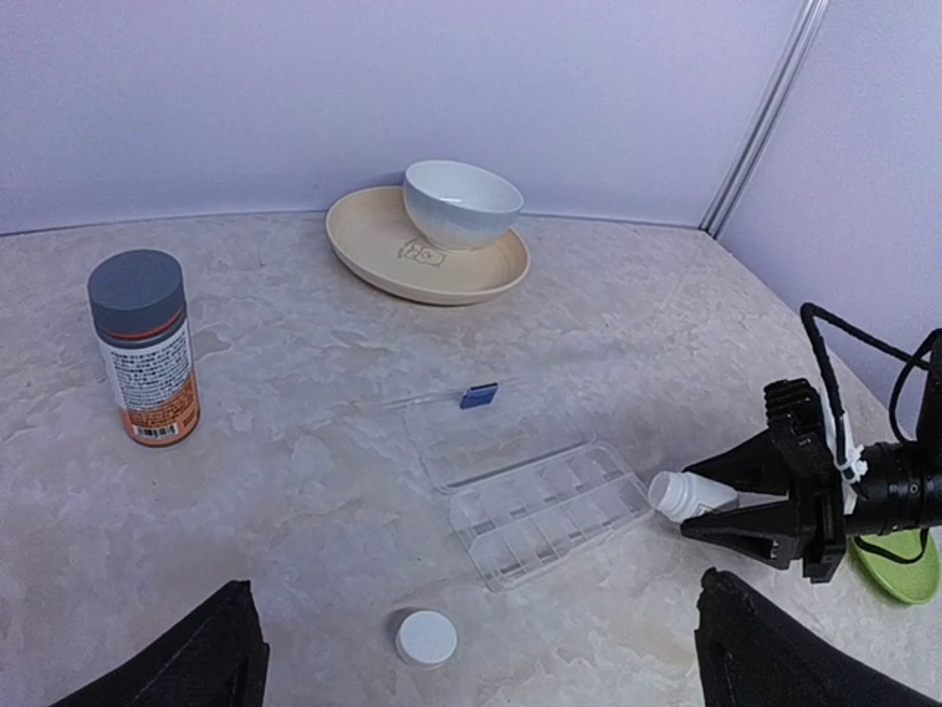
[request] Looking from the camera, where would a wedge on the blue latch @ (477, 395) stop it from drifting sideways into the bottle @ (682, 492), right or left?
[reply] Right.
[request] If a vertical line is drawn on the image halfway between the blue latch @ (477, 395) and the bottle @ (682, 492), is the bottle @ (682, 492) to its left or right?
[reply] Right.
